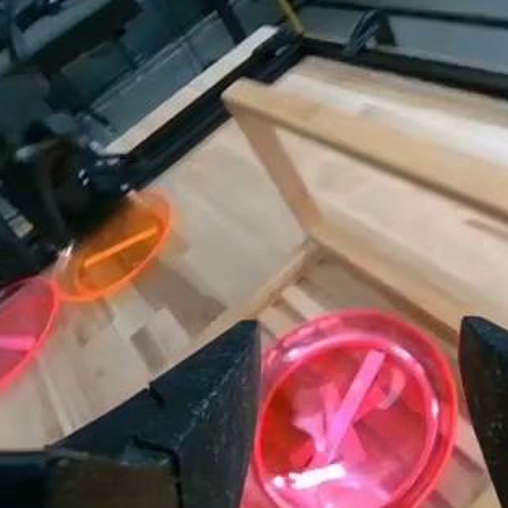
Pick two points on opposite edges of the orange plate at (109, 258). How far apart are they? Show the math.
Real size: about 16.2 cm
Edge pixels: (64, 299), (168, 201)
Apparent size = sqrt((168 - 64)^2 + (299 - 201)^2) = 143 px
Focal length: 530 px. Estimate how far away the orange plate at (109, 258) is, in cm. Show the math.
Depth = focal length * real size / apparent size = 530 * 16.2 / 143 = 60.0 cm
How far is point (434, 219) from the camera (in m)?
0.445
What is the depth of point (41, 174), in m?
0.433
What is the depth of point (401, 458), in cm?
31.9
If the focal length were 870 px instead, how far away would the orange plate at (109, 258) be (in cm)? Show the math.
Depth = focal length * real size / apparent size = 870 * 16.2 / 143 = 98.6 cm
